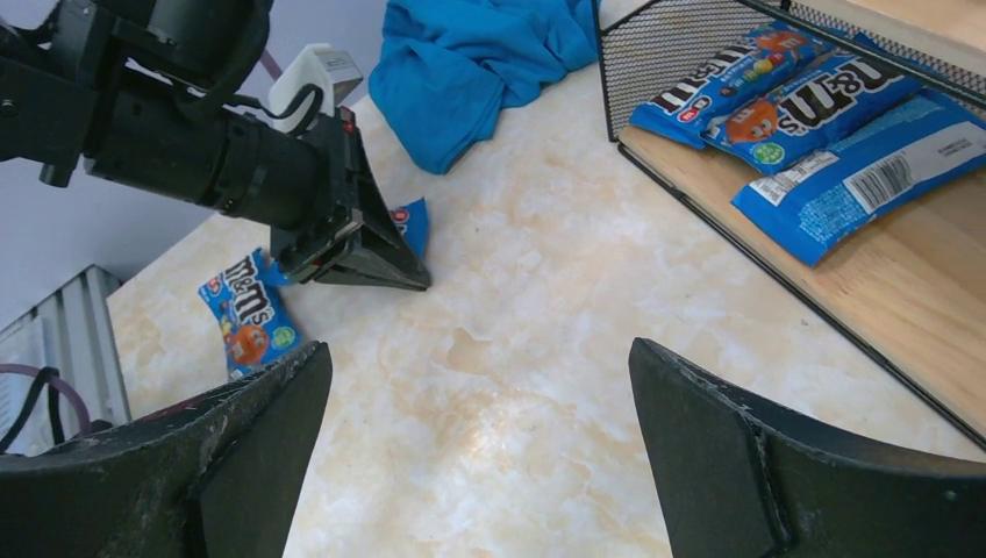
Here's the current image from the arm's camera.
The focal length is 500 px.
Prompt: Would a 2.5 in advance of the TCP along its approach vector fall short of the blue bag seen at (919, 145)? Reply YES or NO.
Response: YES.

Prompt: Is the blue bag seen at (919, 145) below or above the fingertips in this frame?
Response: Above.

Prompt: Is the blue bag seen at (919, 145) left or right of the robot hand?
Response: right

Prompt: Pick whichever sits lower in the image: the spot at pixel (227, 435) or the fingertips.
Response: The spot at pixel (227, 435).

